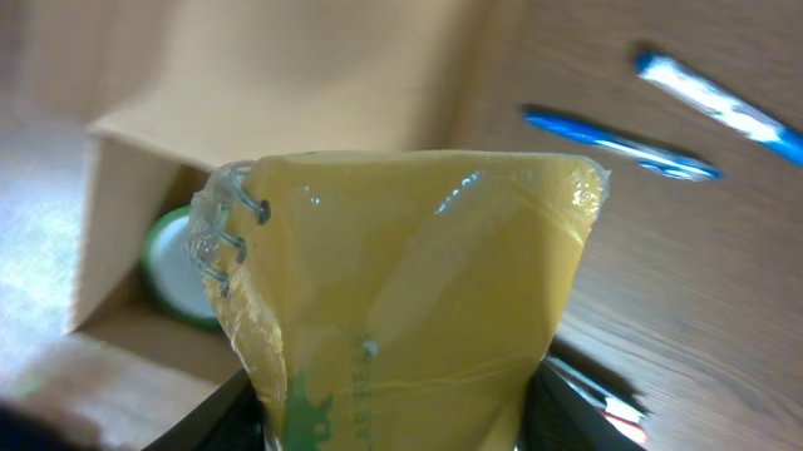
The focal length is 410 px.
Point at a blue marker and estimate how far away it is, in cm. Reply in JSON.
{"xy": [675, 167], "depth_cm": 29.2}
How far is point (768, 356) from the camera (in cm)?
31.6
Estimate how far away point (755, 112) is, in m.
0.27
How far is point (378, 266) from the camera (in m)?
0.07
